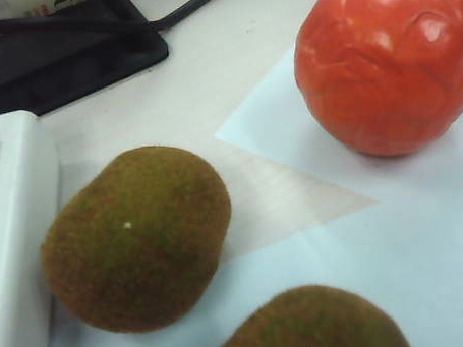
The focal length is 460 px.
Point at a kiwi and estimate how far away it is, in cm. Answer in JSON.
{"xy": [130, 249], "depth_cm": 14.3}
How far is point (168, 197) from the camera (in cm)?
15.3
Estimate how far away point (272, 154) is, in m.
0.225
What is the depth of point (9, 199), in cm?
18.1
